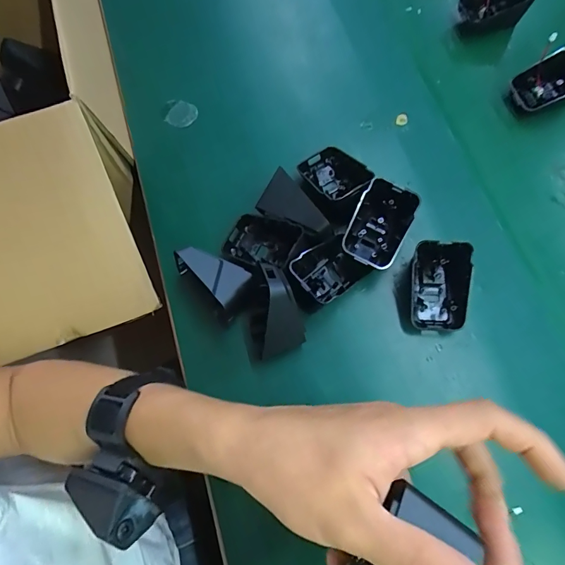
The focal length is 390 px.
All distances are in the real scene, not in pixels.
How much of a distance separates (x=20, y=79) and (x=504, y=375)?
0.774 m

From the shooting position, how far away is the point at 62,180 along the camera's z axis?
13.98 inches

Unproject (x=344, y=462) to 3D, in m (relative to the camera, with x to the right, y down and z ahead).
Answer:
(0.027, 0.079, 0.173)

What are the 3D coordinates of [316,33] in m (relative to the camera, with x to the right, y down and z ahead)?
(0.037, -0.273, 0.430)

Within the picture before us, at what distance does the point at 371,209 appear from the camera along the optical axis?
0.324 metres

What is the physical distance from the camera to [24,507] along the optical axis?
310mm

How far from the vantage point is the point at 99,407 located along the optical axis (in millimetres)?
250

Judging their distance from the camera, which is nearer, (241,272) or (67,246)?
(241,272)

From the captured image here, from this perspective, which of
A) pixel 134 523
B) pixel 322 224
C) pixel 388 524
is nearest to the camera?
pixel 388 524

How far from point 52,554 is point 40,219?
0.285m

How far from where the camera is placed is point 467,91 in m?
0.400

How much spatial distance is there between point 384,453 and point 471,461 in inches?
2.83

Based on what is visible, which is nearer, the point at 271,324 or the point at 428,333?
the point at 271,324

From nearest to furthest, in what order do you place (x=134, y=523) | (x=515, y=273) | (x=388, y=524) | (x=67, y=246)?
(x=388, y=524) → (x=134, y=523) → (x=515, y=273) → (x=67, y=246)

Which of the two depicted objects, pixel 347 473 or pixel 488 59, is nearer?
pixel 347 473

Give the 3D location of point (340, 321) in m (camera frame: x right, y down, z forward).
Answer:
(0.050, 0.033, 0.333)

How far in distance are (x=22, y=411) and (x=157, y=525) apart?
0.573ft

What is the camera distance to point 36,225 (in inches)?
14.94

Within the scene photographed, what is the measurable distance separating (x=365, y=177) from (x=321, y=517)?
0.244m

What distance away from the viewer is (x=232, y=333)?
326mm

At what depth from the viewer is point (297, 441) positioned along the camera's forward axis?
7.23 inches

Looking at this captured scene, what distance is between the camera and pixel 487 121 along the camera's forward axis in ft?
1.274

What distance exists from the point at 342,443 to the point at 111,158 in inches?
13.57
